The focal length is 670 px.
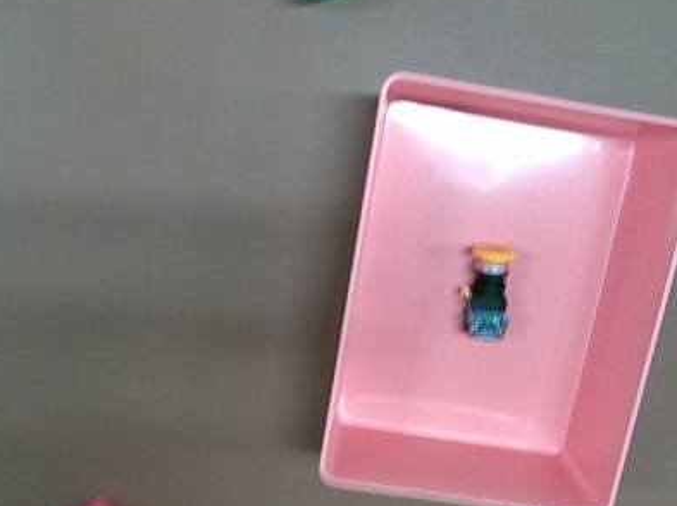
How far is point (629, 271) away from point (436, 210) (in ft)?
0.562

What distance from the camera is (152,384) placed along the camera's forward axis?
625 millimetres

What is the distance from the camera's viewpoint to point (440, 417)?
62.4cm

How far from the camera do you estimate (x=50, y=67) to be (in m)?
0.580

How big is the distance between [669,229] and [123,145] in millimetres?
458

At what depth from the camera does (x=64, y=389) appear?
0.628 meters

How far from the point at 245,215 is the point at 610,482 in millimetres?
385

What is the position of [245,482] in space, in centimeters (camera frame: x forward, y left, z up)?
(64.0, 9.0, -22.4)

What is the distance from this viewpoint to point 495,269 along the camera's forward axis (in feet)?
1.874

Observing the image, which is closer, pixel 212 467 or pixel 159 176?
pixel 159 176

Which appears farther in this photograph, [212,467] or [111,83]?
[212,467]

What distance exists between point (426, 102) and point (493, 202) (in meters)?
0.106

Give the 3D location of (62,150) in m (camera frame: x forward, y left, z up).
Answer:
(0.591, 0.241, 0.089)

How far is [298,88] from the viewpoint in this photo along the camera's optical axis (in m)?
0.579

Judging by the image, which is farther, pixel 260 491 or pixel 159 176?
pixel 260 491

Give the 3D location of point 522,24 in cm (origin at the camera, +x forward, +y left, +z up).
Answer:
(56.6, -15.6, 19.2)

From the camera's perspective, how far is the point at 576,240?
0.594 m

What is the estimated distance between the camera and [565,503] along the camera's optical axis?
1.792ft

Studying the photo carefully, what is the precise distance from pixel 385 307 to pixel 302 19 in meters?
0.259

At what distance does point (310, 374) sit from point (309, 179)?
0.180 meters

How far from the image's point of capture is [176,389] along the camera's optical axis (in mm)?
626
